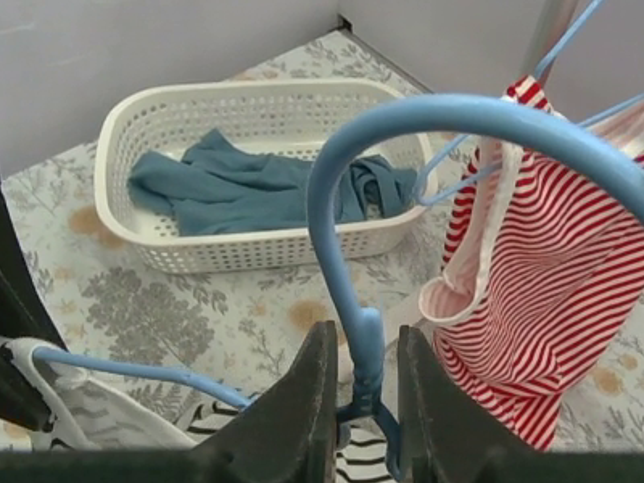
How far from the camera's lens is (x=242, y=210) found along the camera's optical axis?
71.2 centimetres

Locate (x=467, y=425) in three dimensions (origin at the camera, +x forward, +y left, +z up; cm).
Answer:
(8.4, -2.0, -2.5)

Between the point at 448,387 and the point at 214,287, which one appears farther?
the point at 214,287

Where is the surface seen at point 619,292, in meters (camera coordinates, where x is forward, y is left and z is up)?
(0.557, -0.273, -0.047)

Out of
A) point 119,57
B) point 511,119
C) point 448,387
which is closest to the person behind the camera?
point 511,119

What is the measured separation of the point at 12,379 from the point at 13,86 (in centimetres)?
64.7

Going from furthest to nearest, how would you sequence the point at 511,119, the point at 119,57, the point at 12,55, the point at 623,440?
the point at 119,57 > the point at 12,55 > the point at 623,440 > the point at 511,119

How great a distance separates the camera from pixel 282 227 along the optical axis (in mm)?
698

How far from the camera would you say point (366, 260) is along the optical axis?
0.723 meters

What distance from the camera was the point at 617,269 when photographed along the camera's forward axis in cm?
53.8

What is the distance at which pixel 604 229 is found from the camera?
46.6 cm

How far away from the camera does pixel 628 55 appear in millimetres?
672

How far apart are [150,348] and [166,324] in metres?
0.030

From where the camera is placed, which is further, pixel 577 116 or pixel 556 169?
pixel 577 116

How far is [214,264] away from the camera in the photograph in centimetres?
68.3

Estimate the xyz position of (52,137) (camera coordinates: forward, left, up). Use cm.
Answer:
(84.4, 34.3, 13.2)

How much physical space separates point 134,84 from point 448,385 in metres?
0.855

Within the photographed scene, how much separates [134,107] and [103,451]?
0.760 meters

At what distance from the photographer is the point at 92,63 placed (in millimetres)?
817

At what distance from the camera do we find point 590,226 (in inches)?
17.68

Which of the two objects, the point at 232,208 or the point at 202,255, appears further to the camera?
the point at 232,208

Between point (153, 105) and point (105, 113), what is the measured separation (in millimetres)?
146

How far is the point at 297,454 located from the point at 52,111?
33.03 inches
